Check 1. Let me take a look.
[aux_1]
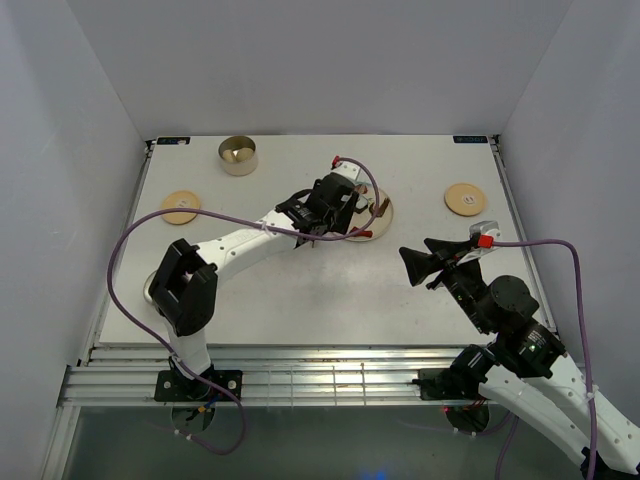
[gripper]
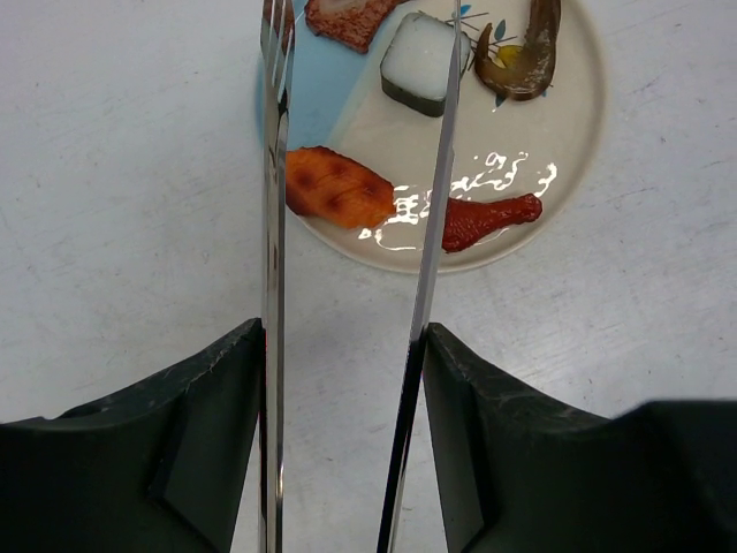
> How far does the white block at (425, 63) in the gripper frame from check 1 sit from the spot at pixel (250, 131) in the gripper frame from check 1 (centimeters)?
11.7 centimeters
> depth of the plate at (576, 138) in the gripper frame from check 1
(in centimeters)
26.6 centimeters
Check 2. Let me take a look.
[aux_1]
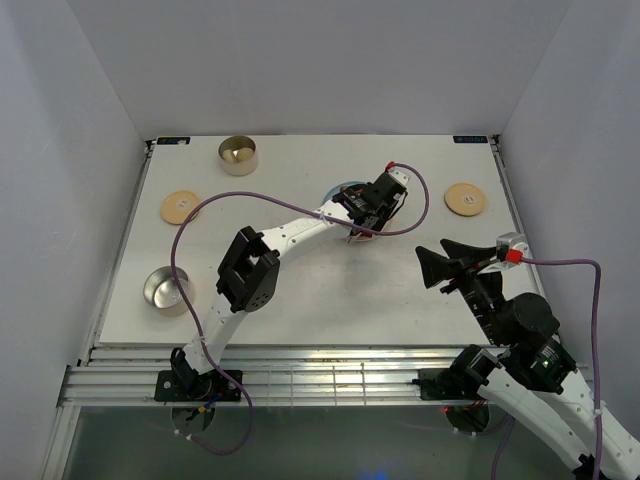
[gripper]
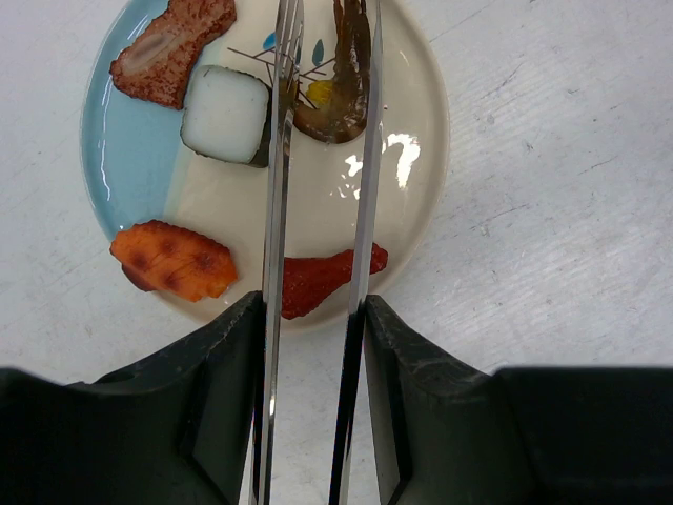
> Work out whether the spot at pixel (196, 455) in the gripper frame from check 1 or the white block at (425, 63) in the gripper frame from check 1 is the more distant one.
the white block at (425, 63) in the gripper frame from check 1
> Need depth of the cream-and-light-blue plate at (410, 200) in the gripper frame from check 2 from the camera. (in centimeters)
21.3 centimeters
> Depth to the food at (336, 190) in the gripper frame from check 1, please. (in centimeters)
25.7 centimeters
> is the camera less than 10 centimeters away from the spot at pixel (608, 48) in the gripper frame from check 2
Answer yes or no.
no
